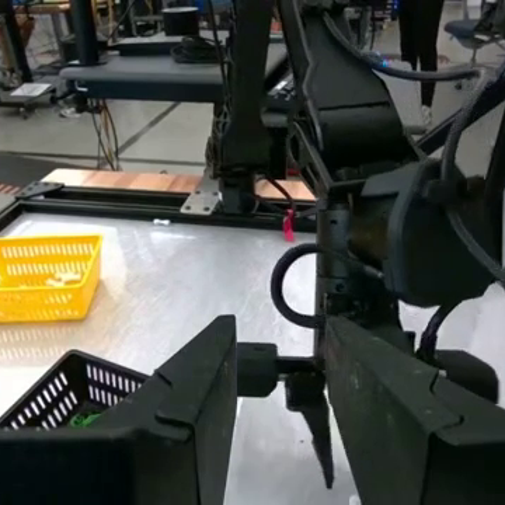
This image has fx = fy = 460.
[INFO] left/right shift for the black basket located at (86, 385): Left: 6.0 inches.
[INFO] Hand cam up/down from the gripper axis for the black basket located at (86, 385): Down.
